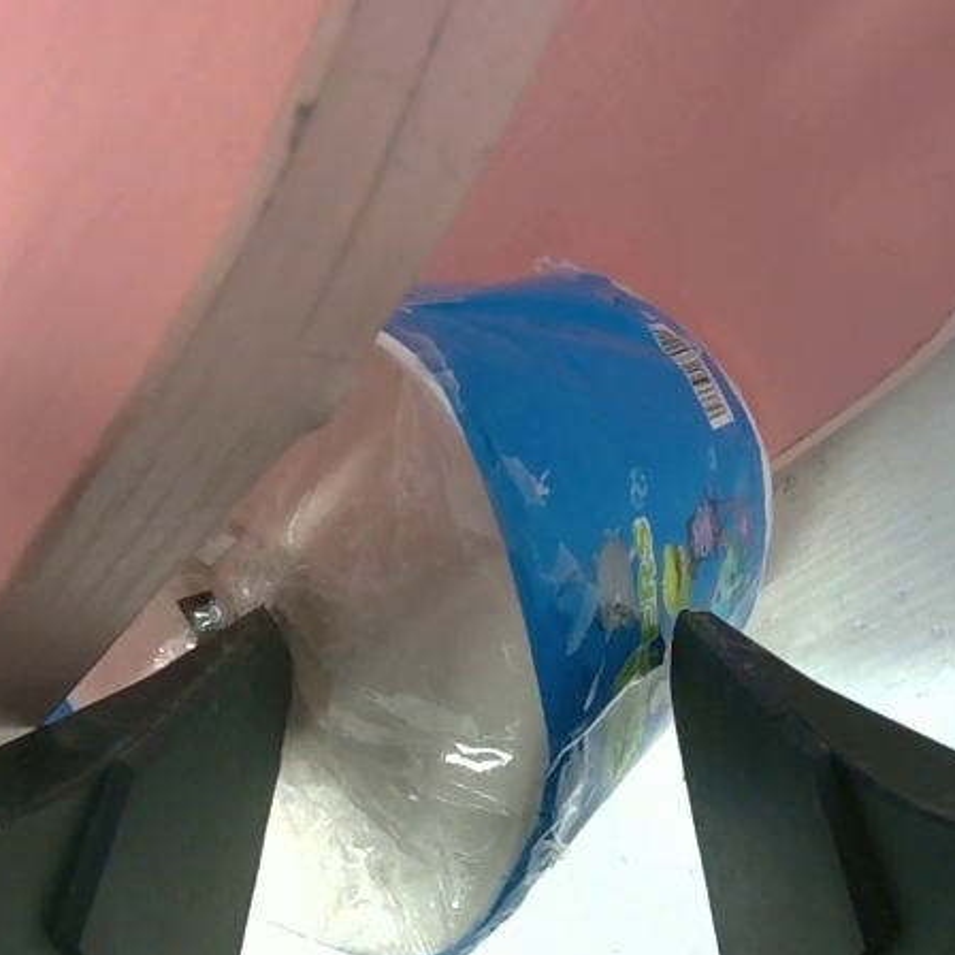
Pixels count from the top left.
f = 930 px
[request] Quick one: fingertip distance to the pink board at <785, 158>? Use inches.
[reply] 4.7in
